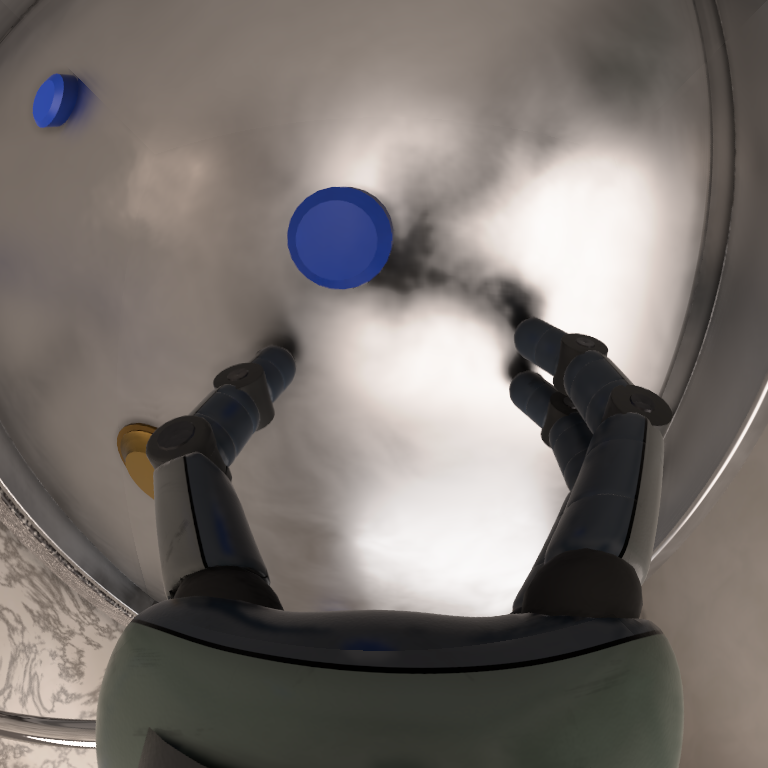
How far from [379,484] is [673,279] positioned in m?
0.176

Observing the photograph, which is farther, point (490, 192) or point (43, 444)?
point (43, 444)

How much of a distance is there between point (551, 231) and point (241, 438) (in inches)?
4.90

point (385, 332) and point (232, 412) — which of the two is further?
point (385, 332)

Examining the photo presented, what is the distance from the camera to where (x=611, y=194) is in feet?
0.298

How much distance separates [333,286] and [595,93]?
120mm

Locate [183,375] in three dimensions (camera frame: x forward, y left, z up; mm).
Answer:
(147, 99, 4)

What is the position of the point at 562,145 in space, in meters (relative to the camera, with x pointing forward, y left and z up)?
(0.085, -0.061, 0.081)

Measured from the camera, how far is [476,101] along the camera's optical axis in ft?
0.264

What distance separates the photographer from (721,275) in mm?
99

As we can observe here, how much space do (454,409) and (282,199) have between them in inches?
4.32

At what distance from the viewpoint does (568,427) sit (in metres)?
0.098

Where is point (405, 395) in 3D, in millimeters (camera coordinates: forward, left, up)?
(144, -9, -5)

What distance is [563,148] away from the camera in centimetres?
8.5

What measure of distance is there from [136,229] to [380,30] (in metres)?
0.123

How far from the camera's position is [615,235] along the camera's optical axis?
9.9 centimetres

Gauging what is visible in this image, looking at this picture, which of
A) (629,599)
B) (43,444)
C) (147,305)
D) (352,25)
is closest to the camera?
(629,599)

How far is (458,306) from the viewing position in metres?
0.121

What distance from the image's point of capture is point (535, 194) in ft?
0.315

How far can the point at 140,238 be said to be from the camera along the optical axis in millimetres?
110

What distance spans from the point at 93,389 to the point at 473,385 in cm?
22.1

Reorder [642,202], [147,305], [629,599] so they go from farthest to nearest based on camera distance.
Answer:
[147,305]
[642,202]
[629,599]

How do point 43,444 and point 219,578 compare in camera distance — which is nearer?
point 219,578
